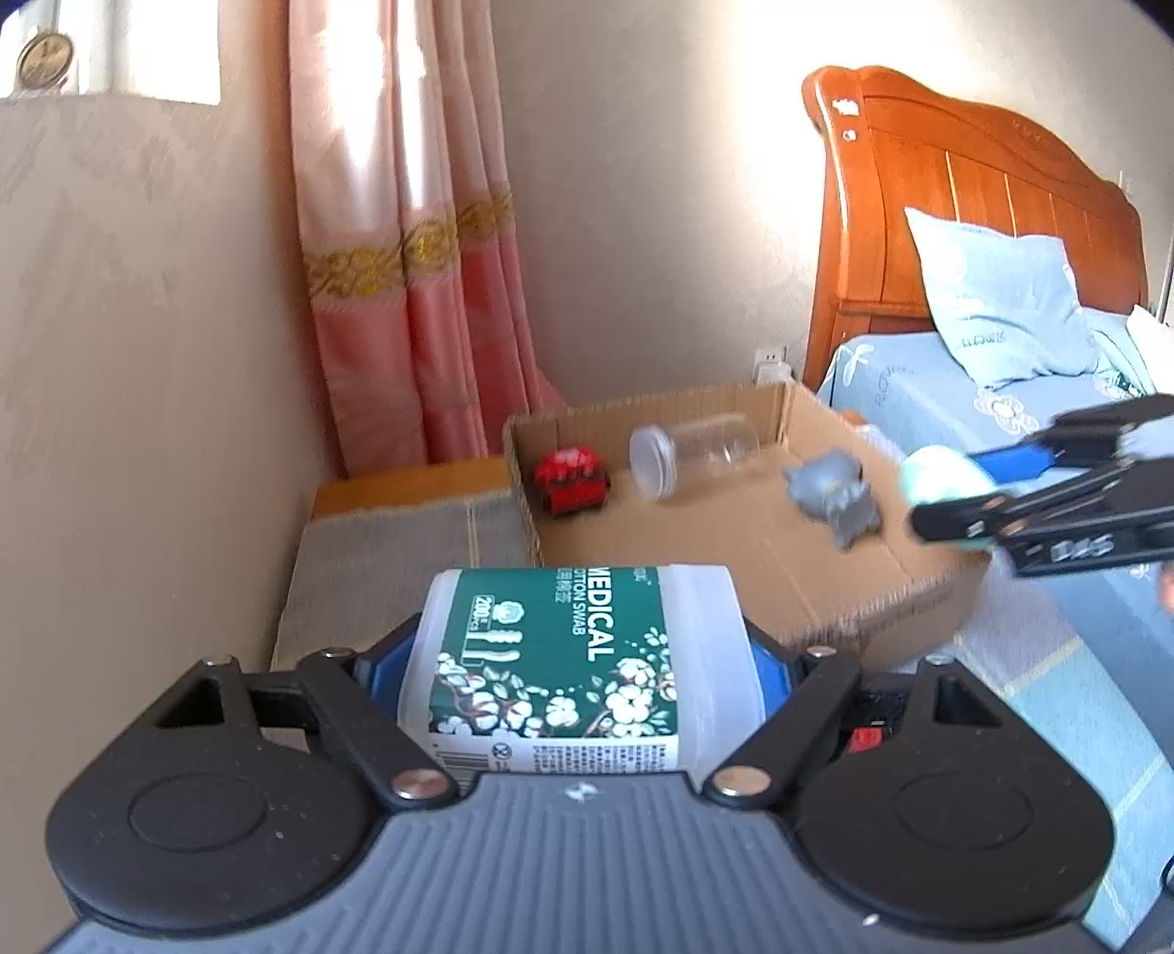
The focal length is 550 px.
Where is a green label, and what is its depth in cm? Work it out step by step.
Pixel: (544, 654)
Opposite edges: (435, 670), (672, 668)
Apparent span = √((672 − 435)² + (670 − 668)²) = 237 px
Real span ≈ 4.7 cm
Depth = focal length × real span ÷ apparent span = 550 × 4.7 ÷ 237 = 10.9 cm
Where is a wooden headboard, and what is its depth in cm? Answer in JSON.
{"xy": [902, 144], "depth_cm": 85.9}
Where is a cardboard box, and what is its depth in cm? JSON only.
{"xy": [907, 594], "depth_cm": 23.1}
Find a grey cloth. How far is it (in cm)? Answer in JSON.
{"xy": [365, 568], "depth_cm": 36.9}
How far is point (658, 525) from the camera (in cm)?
38.8
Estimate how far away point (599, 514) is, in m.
0.400
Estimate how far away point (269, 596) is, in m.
0.340
